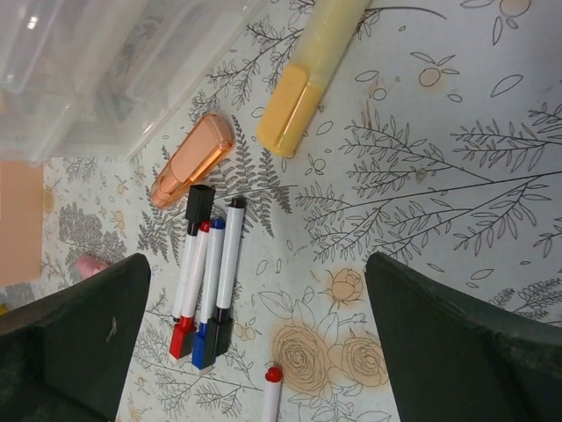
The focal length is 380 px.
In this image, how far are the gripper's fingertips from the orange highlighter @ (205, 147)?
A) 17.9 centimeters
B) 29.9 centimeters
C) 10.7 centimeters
C)

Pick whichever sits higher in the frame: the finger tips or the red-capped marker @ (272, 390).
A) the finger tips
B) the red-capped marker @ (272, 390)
A)

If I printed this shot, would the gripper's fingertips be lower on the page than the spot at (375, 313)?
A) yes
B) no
B)

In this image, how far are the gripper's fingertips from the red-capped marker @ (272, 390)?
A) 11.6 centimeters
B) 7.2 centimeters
A)

